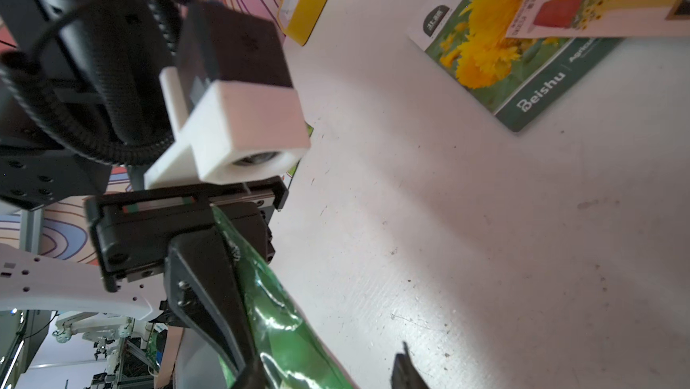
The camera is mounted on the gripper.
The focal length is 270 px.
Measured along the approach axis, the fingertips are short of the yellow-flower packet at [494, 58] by 187mm.
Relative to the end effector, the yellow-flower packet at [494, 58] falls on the right.
